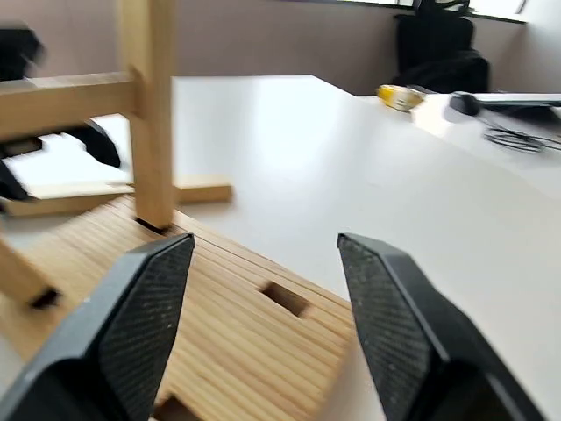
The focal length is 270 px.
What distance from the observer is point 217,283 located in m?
0.18

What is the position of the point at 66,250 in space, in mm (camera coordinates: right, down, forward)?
(-152, 18, 198)

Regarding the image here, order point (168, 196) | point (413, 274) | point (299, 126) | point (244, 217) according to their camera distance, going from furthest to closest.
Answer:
point (299, 126) > point (244, 217) > point (168, 196) > point (413, 274)

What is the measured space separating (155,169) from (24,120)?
0.250ft

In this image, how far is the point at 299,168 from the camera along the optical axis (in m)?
0.37

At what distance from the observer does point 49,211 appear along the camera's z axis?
254 mm

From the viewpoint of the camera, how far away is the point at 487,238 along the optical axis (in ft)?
0.94

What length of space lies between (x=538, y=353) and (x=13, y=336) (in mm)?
346

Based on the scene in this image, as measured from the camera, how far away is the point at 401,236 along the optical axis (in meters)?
0.28

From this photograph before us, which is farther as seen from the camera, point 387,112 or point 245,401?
point 387,112

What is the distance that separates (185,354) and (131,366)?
0.09m

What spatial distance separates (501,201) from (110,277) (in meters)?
0.44

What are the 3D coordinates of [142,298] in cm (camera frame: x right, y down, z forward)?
(-3.3, 1.9, 6.9)

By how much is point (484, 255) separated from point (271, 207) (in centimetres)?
22.2

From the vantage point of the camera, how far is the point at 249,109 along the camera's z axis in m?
0.55

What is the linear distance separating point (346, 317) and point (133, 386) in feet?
0.45

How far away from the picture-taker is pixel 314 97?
2.120 feet

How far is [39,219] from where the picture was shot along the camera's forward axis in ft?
0.83

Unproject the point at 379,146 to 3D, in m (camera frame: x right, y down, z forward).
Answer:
(0.185, -0.136, 0.454)

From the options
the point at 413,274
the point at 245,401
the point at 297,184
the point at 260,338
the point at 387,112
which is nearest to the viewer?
the point at 413,274

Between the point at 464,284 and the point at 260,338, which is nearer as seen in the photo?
the point at 260,338

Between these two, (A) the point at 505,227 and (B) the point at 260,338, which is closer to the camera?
(B) the point at 260,338

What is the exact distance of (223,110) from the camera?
1.741 ft
